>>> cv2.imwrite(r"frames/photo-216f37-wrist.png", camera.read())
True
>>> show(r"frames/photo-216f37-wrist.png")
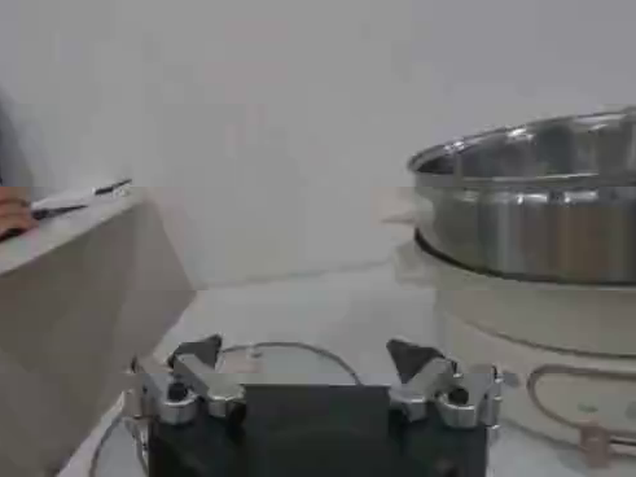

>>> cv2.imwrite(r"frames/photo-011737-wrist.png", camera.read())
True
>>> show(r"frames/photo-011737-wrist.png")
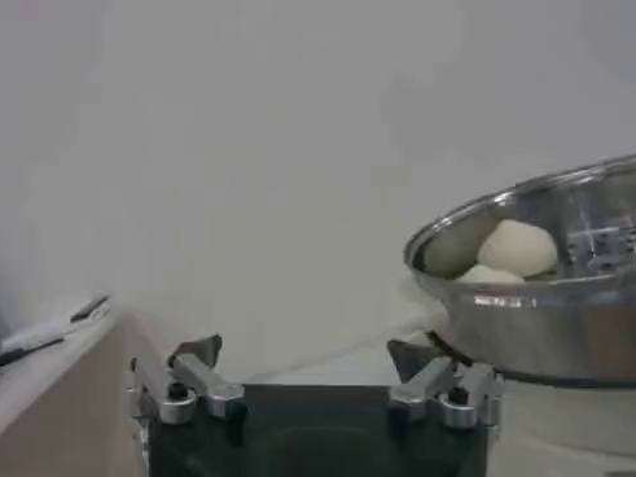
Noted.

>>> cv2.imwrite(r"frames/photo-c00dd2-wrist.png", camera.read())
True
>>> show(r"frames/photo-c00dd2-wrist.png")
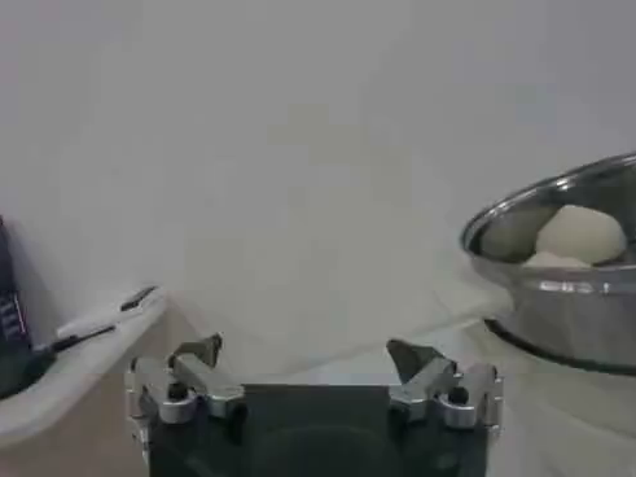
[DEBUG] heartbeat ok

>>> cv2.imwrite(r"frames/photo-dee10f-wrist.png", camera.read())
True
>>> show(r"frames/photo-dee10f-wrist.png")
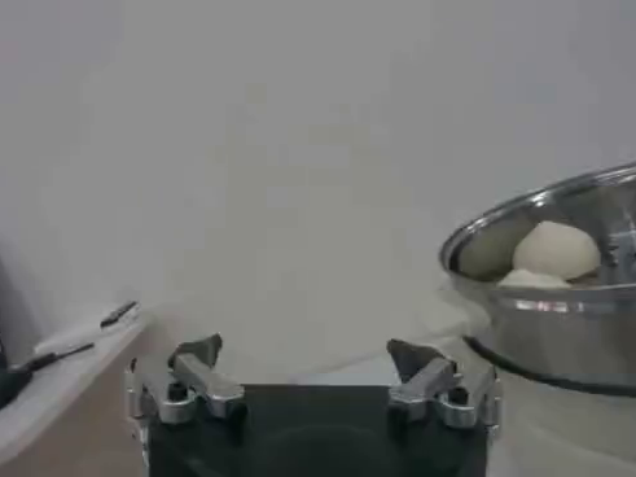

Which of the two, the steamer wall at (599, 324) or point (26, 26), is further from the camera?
Point (26, 26)

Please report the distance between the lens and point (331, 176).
68.3 cm

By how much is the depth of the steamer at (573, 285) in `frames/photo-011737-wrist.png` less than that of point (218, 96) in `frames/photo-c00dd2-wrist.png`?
41.8 cm

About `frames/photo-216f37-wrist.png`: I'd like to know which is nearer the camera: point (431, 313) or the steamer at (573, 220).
The steamer at (573, 220)

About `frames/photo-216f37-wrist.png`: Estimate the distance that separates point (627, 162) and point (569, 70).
23.6 cm

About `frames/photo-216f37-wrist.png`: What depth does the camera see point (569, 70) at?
63.5 cm

